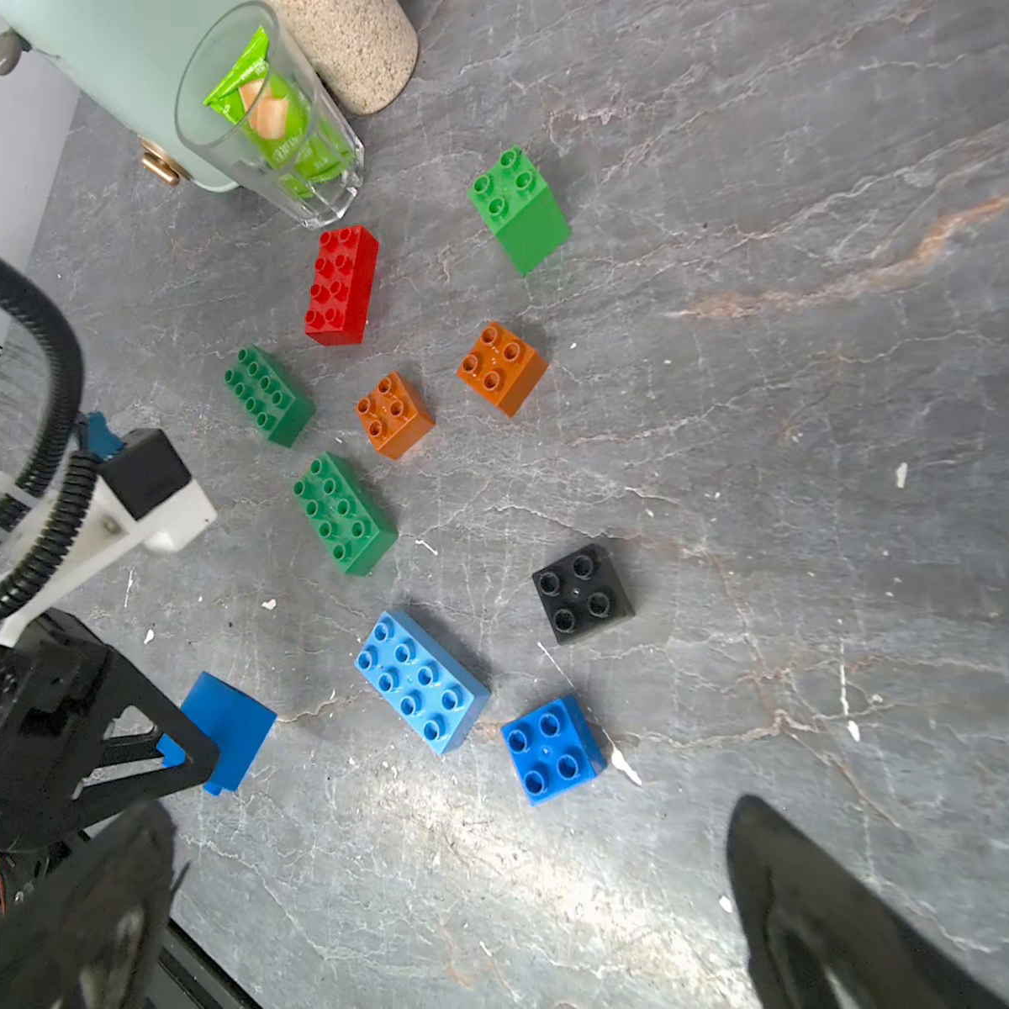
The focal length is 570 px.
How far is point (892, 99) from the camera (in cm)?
23.5
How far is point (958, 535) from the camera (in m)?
0.201
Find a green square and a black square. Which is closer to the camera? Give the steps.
Green square: pixel (519, 210), depth ≈ 26.9 cm
Black square: pixel (583, 591), depth ≈ 24.2 cm
Compare the depths: 24.2 < 26.9
Answer: black square
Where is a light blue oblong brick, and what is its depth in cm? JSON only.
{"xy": [423, 678], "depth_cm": 27.0}
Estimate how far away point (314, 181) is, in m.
0.358
